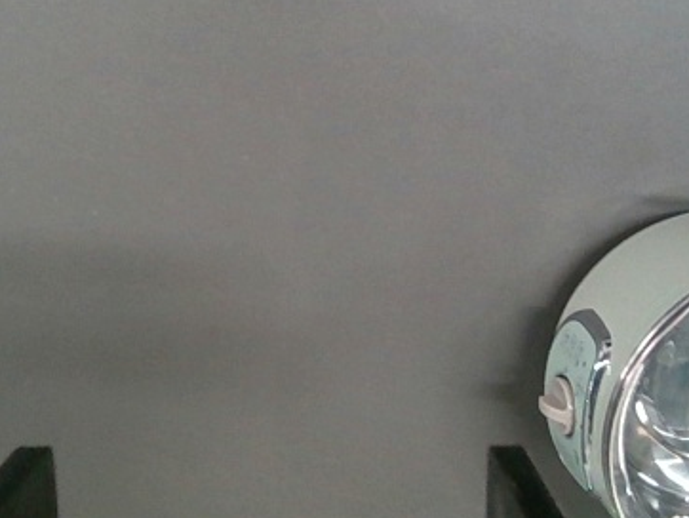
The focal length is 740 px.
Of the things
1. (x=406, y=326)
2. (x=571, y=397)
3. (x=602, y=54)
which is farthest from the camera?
(x=406, y=326)

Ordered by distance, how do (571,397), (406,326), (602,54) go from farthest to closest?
(406,326), (602,54), (571,397)

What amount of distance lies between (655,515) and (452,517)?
0.194m

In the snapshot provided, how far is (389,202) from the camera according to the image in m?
0.563

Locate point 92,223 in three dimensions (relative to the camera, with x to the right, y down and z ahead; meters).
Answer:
(-0.196, -0.028, 0.563)

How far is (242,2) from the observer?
1.713 feet

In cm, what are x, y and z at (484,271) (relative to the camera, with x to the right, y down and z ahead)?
(10.8, 0.9, 57.9)

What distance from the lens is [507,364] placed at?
60.0 cm

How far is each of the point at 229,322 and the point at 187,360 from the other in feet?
0.157

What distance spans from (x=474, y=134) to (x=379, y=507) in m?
0.319

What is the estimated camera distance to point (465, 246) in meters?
0.574

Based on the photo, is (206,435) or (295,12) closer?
(295,12)

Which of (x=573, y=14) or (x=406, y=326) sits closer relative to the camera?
(x=573, y=14)

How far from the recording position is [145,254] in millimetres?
570

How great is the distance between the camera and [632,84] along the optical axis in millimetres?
544

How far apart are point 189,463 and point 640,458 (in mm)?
346

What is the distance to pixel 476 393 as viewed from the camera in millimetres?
606

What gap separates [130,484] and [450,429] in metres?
0.271

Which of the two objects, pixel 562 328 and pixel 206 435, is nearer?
pixel 562 328

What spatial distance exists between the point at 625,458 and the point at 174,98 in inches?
15.51

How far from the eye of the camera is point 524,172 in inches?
22.01

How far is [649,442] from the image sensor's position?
0.554 m

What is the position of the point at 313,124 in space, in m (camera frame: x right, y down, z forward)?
(-0.024, -0.101, 0.547)
